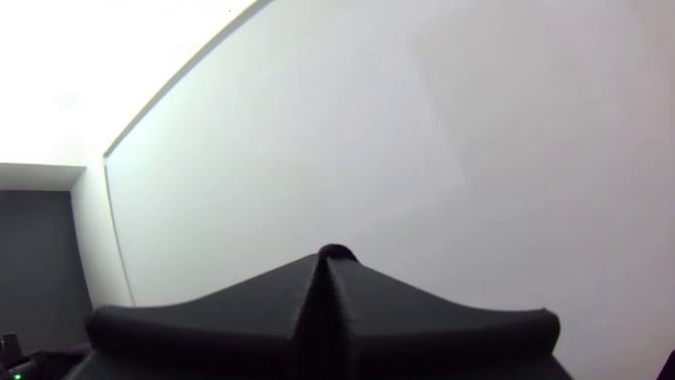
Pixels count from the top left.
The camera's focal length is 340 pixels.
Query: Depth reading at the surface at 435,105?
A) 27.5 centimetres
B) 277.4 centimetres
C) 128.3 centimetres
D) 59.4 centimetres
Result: D
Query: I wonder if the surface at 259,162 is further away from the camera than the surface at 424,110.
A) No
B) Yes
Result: B
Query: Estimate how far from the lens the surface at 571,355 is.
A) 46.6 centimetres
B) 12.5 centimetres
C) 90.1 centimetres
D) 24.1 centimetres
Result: A
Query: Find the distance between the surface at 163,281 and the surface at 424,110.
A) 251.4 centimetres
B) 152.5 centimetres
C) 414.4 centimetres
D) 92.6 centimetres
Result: D
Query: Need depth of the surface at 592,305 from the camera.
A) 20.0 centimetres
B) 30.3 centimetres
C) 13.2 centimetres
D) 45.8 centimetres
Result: D
